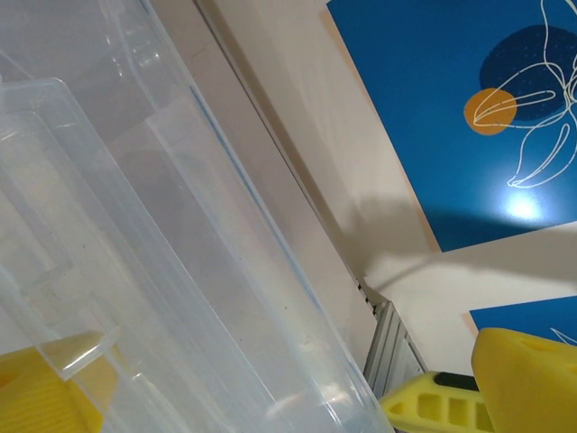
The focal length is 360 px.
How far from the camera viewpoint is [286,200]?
48.9cm

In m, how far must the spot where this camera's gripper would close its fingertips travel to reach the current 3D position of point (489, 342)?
0.05

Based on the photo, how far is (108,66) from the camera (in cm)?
32.3

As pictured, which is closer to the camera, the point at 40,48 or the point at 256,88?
the point at 40,48

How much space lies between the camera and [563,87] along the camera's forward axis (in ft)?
1.39

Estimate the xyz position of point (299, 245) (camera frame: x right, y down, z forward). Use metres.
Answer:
(0.015, 0.041, 0.484)

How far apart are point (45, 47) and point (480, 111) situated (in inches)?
19.24

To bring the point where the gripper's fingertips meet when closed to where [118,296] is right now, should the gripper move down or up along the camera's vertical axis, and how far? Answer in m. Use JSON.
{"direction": "down", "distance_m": 0.026}

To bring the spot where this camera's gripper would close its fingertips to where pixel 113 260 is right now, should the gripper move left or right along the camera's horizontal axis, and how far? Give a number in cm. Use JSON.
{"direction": "left", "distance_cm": 13.7}

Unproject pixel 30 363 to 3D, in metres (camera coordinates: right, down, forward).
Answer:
(-0.054, 0.031, 0.073)

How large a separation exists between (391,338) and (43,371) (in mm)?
626

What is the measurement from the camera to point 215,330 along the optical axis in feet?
1.09

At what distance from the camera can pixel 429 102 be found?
1.601 feet

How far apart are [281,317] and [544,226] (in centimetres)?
40.1

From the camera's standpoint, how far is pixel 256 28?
0.53m

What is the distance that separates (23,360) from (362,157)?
0.53 metres

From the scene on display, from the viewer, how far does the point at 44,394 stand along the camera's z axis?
6.8 centimetres

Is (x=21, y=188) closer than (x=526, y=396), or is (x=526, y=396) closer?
(x=526, y=396)

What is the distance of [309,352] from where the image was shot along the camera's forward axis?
0.43 meters

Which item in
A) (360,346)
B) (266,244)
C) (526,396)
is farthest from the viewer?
(360,346)

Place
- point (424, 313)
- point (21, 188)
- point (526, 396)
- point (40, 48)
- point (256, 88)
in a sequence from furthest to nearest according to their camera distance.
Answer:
point (424, 313) > point (256, 88) > point (40, 48) > point (21, 188) > point (526, 396)

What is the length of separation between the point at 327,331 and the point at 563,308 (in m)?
0.39

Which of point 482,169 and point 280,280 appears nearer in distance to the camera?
point 280,280

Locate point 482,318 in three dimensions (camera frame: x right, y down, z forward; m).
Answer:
(0.339, 0.180, 0.615)

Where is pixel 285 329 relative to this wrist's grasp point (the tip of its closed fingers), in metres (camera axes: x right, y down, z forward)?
(-0.006, 0.097, 0.318)

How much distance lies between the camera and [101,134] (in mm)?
298

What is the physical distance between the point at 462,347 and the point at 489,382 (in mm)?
668
